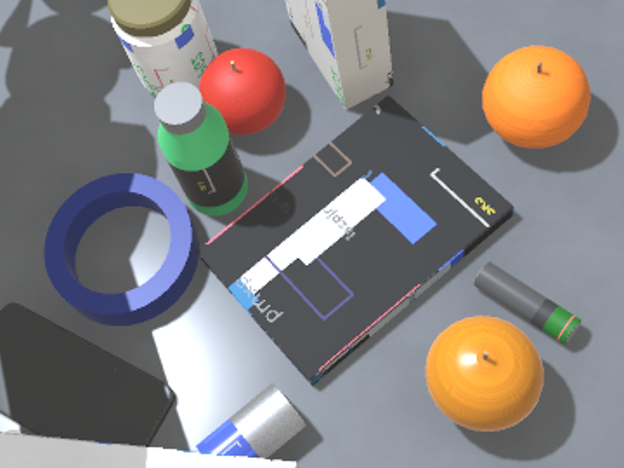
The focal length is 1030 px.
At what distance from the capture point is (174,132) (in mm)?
624

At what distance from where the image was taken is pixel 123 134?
754 millimetres

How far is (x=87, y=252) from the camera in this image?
71.9cm

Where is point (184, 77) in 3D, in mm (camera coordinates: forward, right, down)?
(731, -92, -113)

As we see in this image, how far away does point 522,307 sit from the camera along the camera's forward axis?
65.0cm

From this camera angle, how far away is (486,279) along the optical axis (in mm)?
658

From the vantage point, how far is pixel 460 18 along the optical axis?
0.758m

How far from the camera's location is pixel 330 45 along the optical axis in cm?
67.5

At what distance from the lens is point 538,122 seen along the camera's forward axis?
0.662 meters

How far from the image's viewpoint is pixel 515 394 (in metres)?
0.592
